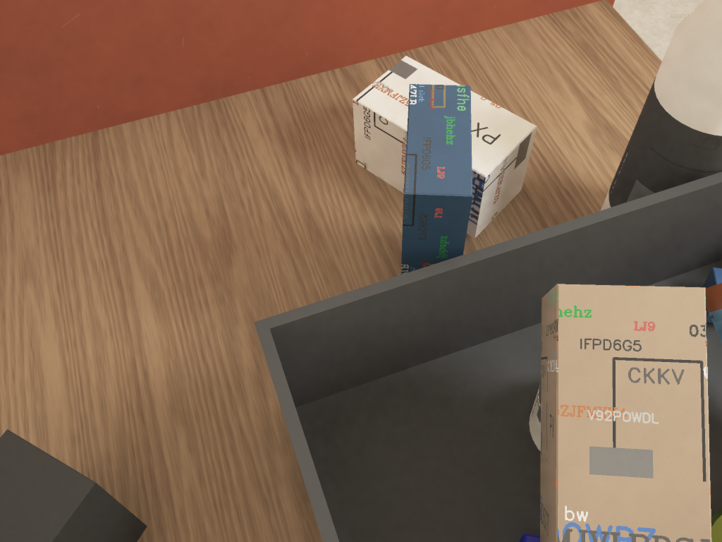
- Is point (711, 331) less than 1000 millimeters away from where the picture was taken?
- yes
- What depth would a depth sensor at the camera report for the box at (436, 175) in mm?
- 386 millimeters
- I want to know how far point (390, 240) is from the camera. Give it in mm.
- 572 millimeters
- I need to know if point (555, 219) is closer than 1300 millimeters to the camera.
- yes
